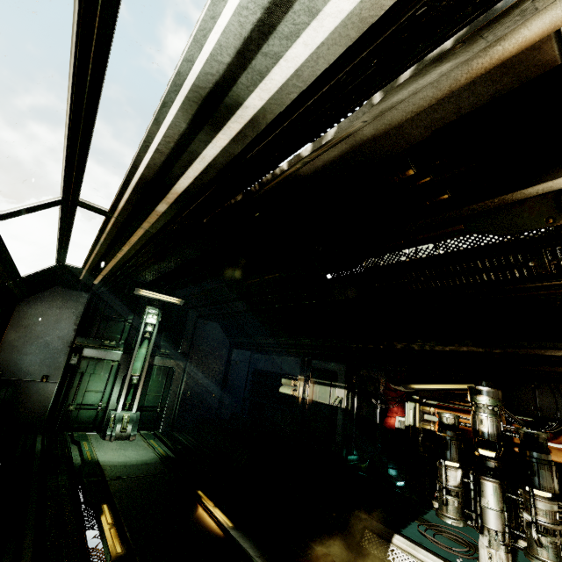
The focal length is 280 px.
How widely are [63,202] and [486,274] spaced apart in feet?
16.7

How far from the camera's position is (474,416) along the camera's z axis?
172 inches

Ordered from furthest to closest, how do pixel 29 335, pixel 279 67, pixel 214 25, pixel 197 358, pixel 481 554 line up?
pixel 197 358
pixel 29 335
pixel 481 554
pixel 279 67
pixel 214 25

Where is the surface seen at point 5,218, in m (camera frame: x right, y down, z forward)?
(-2.66, -0.61, 2.71)

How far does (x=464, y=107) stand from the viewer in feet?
7.72

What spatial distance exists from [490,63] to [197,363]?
11033 mm

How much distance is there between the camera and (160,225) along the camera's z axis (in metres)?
3.29

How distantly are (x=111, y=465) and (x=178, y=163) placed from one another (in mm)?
7370

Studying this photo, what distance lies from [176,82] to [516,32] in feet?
6.47

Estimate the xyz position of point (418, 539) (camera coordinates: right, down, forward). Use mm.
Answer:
(2142, 4030, 4379)

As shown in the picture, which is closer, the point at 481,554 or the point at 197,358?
the point at 481,554

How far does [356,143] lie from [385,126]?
0.96 feet

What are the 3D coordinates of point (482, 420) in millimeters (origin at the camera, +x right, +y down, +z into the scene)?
(3051, 2107, 4254)

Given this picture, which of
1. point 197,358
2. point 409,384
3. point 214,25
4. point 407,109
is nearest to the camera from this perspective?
point 214,25

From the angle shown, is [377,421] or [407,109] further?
[377,421]

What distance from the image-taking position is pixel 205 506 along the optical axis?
17.3ft

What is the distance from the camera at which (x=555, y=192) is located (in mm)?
2760

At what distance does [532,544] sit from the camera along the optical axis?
11.6 ft

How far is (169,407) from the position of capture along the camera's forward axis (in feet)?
32.5

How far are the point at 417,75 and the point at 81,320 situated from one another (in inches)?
401

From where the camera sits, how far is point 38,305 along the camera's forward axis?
320 inches

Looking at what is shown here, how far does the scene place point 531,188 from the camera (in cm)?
278

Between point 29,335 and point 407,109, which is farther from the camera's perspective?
point 29,335
